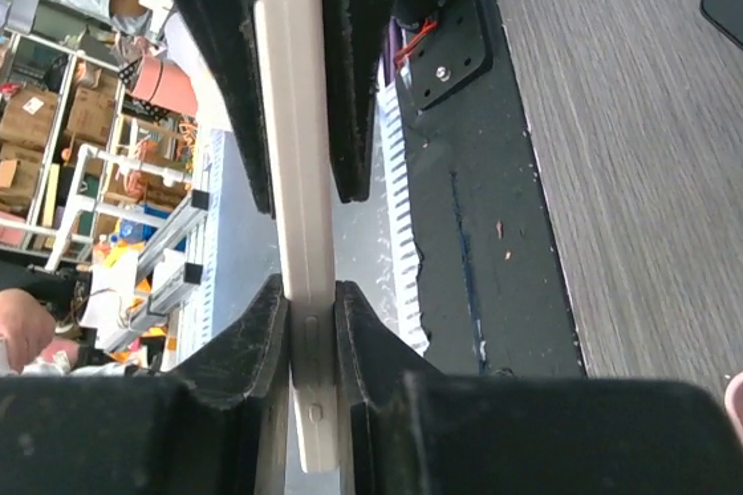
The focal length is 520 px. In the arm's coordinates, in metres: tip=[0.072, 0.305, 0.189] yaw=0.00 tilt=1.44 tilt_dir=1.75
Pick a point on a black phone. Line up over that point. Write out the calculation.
Black phone: pixel (723, 1)
Where the gripper would land: (626, 367)
Gap right in the image: about 0.091 m
Gap up in the image: about 0.146 m
Image right, in the arm's axes = (cos(yaw), sin(yaw)) = (cos(0.00), sin(0.00)) = (1.000, 0.000)
Image up, in the arm's axes = (-sin(yaw), cos(yaw)) = (0.000, 1.000)
Move = gap right * image right + gap up * image up = 0.091 * (1.000, 0.000) + 0.146 * (0.000, 1.000) = (0.091, 0.146) m
New position = tip + move = (0.072, 0.305) + (0.091, 0.146) = (0.163, 0.451) m
Length of the move = sqrt(0.091^2 + 0.146^2) = 0.172 m
Lined up to begin with (within 0.02 m)? 0.172 >= 0.02, so no
